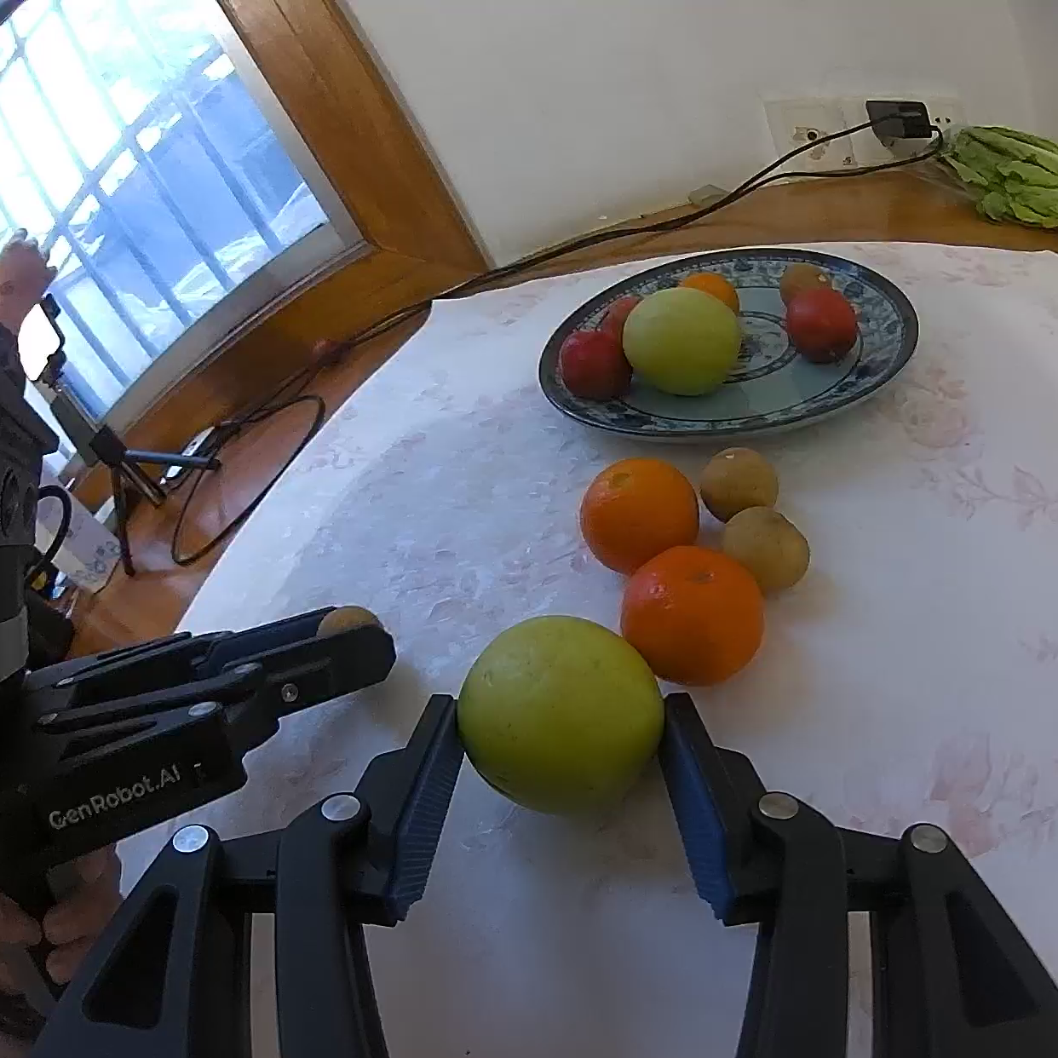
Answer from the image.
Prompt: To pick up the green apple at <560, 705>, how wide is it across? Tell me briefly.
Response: About 4.2 cm.

